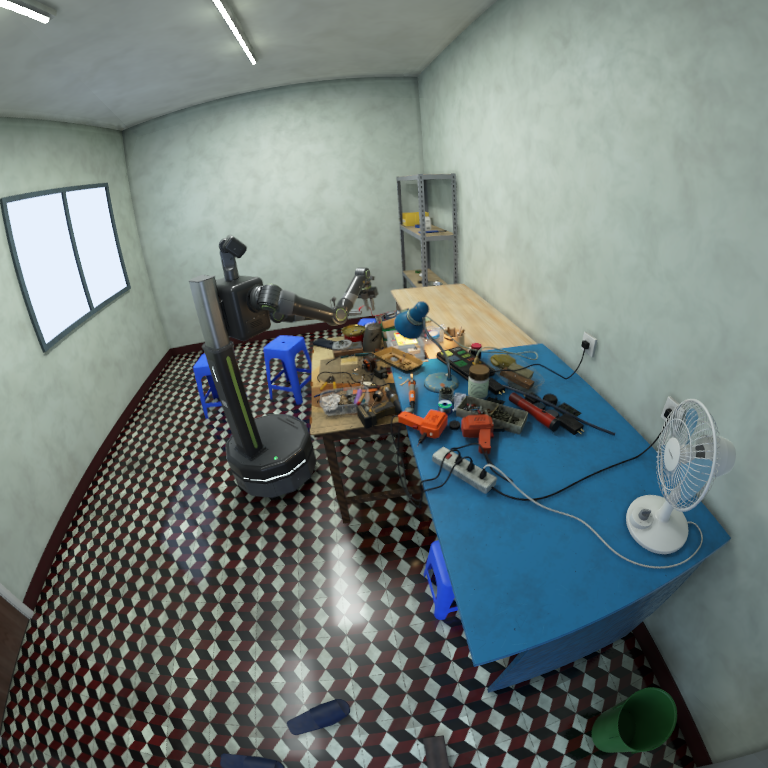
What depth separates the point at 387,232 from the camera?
3567mm

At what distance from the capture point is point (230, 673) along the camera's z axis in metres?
1.085

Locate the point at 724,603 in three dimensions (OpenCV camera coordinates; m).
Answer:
(1.070, 0.690, 0.632)

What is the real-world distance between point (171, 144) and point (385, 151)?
2.199 meters

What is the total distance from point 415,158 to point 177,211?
8.206 feet

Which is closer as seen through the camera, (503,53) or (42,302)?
(503,53)

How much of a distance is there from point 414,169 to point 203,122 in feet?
7.264

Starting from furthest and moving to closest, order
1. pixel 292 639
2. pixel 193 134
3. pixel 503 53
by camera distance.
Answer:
pixel 193 134 > pixel 503 53 > pixel 292 639

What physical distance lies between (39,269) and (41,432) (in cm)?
111.3

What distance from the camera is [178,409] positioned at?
9.309ft

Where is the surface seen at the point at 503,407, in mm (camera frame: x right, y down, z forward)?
(433, 85, 1274)

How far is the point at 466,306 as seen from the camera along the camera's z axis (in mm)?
2333

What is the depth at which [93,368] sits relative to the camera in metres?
2.298

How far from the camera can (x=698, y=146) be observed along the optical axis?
1.935ft

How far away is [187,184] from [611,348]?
150.97 inches

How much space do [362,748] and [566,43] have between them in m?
2.825

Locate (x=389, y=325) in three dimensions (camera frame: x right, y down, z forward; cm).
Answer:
(3.0, -31.8, 196.9)

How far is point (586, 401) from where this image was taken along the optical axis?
130.3cm

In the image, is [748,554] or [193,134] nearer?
[748,554]

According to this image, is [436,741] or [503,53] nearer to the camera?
[436,741]

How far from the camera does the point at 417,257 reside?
3.753m

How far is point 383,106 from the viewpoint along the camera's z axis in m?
2.867

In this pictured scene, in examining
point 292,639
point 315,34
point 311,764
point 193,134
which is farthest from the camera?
point 193,134
